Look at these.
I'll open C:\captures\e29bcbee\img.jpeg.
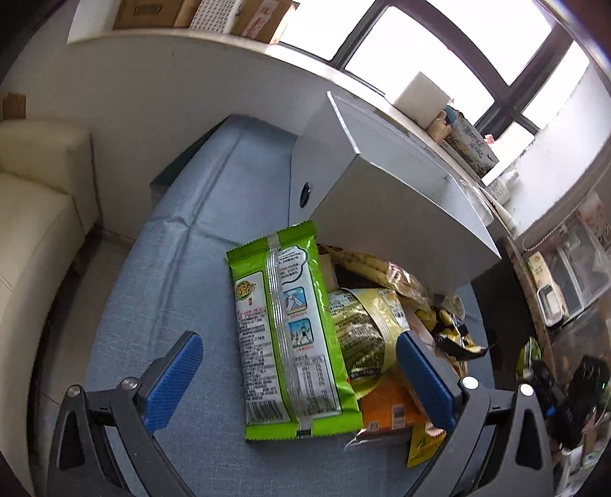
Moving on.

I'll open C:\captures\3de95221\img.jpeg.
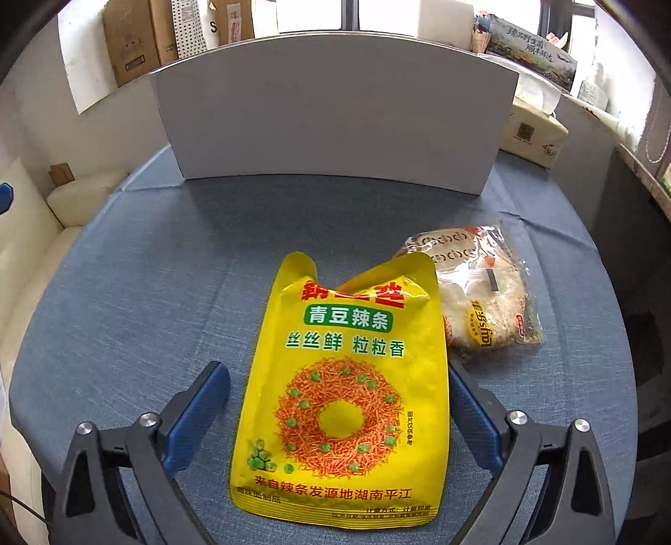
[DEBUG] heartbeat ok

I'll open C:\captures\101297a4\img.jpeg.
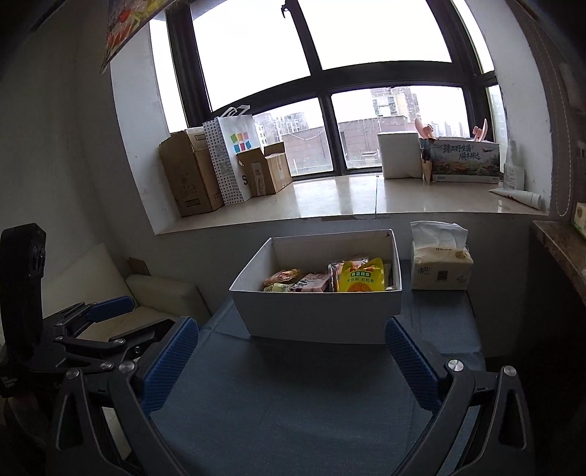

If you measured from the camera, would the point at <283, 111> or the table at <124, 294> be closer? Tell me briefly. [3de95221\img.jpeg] Closer: the table at <124, 294>
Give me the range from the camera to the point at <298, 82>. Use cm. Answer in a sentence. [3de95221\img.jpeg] I'd say 14.6 cm.
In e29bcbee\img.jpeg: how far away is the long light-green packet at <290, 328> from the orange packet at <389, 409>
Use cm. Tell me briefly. About 11.7 cm, straight-line.
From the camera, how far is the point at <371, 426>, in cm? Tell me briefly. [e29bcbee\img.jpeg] Somewhere near 15.3 cm.
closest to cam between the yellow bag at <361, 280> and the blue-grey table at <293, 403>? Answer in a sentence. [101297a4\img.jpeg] It looks like the blue-grey table is nearer.
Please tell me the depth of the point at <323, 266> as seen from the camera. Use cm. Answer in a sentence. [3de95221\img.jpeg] It's about 15.0 cm away.
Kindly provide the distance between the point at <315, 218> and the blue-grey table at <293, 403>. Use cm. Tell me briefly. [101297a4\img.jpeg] Best guess: 43.8 cm.
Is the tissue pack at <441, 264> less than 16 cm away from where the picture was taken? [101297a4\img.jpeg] No
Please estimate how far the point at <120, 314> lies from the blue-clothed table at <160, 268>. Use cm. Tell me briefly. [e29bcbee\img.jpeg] Approximately 5.0 cm.
